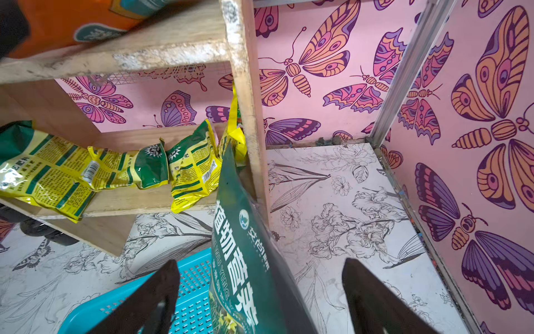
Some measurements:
Operator: I'm trying to figure out which is closer to the gripper's fingertips, the barcode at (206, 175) or the yellow fertilizer bag at (193, 159). Which is it?
Robot: barcode
Operator: Looking at the picture, is the barcode down or up from the teal soil bag at (256, 303)? Just say which.
Robot: up
Operator: Taking the teal soil bag at (256, 303) as the reference, is the barcode closer or farther from the camera's point of view?
Robot: farther
